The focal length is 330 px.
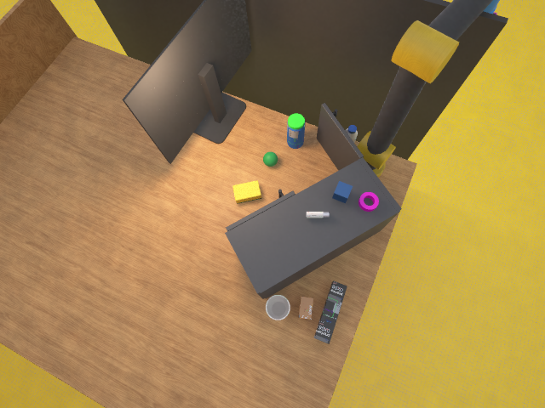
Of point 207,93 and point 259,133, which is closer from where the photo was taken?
point 207,93

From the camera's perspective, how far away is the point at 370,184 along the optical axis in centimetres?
100.6

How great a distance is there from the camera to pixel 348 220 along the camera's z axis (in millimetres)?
969

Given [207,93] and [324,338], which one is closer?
[324,338]

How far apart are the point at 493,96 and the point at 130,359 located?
2381 millimetres

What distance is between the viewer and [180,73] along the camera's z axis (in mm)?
1017

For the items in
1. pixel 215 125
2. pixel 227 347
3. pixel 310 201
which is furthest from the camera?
pixel 215 125

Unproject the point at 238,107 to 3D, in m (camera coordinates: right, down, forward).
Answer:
(-0.139, -0.400, 1.372)

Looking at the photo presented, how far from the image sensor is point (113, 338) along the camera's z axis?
109.4 centimetres

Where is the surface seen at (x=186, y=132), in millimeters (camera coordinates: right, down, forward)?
(-311, -261, 1204)

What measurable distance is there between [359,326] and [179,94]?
1332 millimetres

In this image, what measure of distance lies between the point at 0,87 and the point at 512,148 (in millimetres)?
2573

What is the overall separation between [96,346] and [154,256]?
0.34 m

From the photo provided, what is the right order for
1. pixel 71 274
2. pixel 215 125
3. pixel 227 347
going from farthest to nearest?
pixel 215 125
pixel 71 274
pixel 227 347

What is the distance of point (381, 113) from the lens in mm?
952

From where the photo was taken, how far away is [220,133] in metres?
1.33

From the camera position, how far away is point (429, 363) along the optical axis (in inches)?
61.69

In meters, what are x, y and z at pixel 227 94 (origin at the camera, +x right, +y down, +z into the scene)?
(-0.188, -0.461, 1.398)

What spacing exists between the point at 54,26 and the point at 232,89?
0.82 metres

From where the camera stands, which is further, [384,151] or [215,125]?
[215,125]

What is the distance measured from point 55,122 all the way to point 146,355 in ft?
3.37

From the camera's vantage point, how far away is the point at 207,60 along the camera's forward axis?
3.662 feet

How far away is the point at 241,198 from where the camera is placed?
3.954ft
